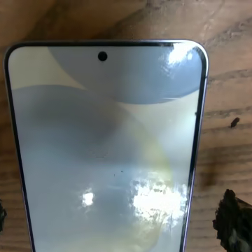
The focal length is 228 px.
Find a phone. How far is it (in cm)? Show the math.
Position in the image: (108, 140)
Endpoints: (16, 145), (198, 145)
Apparent span = 198 − 16 = 182 px
Real span ≈ 7.5 cm
Depth = focal length × real span ÷ apparent span = 228 × 7.5 ÷ 182 = 9.4 cm
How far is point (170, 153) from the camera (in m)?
0.092
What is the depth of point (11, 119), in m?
0.092
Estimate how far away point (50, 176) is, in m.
0.099
